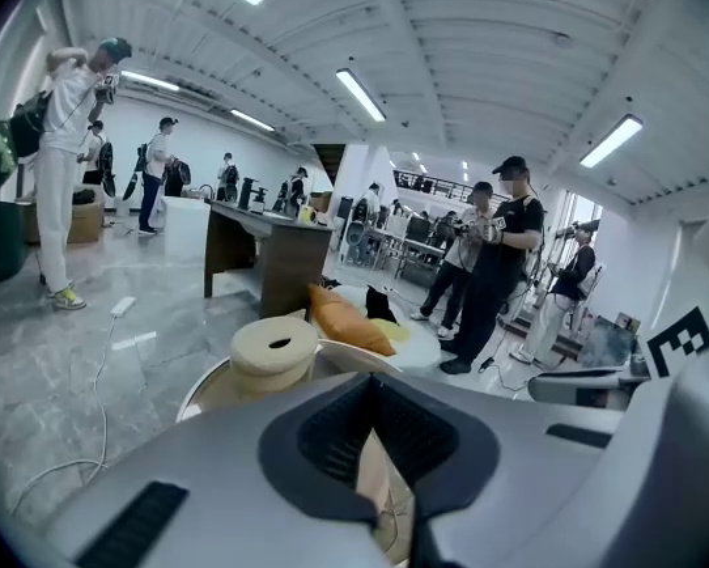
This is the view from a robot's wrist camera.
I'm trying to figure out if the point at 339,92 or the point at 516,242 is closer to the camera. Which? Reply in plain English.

The point at 516,242, by the look of it.

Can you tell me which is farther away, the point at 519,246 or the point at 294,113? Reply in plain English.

I'd go with the point at 294,113.

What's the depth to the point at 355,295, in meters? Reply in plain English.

Around 1.47 m.

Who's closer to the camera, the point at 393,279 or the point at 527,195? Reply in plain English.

The point at 527,195, I think.

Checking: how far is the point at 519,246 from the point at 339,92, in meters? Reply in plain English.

Straight line: 3.54 m.

